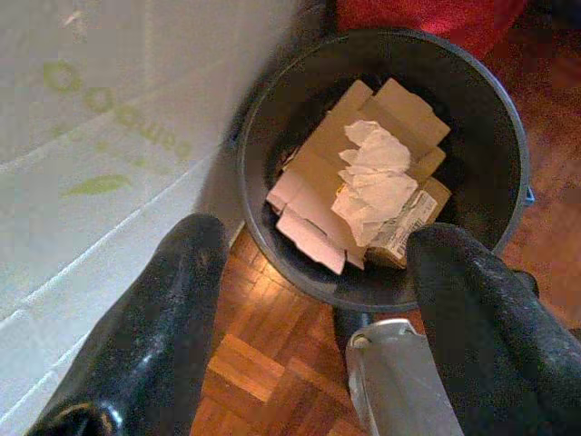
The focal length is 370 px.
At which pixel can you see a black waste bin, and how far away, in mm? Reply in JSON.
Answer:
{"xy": [495, 109], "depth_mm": 368}

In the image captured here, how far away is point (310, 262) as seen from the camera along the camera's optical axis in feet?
1.486

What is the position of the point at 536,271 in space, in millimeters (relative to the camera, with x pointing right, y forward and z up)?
(428, 624, -87)

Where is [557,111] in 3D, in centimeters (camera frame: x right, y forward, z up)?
(46.5, 62.1, 18.9)

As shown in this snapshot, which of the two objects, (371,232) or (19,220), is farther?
(371,232)

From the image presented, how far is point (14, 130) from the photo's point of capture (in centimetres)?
18.3

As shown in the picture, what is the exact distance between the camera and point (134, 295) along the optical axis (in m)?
0.066

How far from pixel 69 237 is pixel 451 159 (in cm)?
42.0

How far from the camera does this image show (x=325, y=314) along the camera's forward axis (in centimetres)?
63.5

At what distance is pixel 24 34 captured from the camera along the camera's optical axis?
0.164 m

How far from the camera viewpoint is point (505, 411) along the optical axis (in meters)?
0.061

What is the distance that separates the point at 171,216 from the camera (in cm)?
39.7

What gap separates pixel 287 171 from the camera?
503 mm

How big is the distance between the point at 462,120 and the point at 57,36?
0.393 metres

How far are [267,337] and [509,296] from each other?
623 mm

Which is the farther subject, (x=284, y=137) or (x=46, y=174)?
(x=284, y=137)

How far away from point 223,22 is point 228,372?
1.859ft

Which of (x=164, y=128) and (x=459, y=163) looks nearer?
(x=164, y=128)
